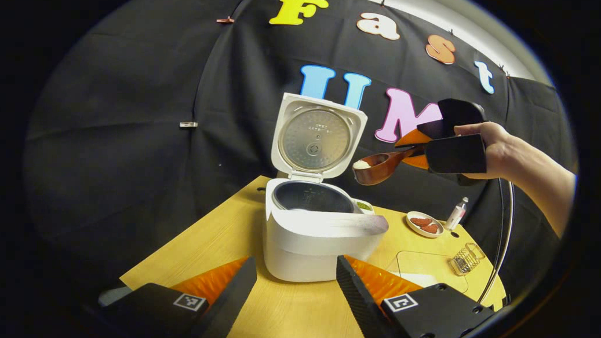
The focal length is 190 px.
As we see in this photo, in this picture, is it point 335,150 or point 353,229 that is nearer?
point 353,229

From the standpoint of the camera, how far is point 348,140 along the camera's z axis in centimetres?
51.4

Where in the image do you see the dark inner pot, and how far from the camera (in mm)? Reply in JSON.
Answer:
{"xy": [312, 196], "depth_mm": 546}

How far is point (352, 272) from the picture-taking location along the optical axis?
0.351 ft

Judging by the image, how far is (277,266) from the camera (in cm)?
29.3

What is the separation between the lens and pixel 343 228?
0.916ft

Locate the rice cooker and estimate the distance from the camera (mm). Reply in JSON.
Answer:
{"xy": [312, 235], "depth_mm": 259}

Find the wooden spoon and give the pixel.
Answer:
[377, 166]

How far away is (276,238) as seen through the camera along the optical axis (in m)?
0.278

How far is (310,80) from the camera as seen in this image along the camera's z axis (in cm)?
78.5

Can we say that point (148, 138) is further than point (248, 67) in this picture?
No

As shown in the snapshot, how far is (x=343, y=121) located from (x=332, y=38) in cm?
65.2

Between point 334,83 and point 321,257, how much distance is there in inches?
31.77

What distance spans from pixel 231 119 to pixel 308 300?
894mm

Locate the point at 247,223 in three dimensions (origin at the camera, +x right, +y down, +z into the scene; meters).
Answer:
(-0.152, 0.178, 0.500)

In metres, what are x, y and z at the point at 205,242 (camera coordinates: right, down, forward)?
(-0.228, 0.199, 0.372)

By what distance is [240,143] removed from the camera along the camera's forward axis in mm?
897

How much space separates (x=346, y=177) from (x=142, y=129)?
95.2cm

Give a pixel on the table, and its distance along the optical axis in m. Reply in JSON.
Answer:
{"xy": [281, 316], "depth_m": 0.224}

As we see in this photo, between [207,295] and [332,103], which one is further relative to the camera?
[332,103]

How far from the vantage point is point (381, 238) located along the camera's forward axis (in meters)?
0.288
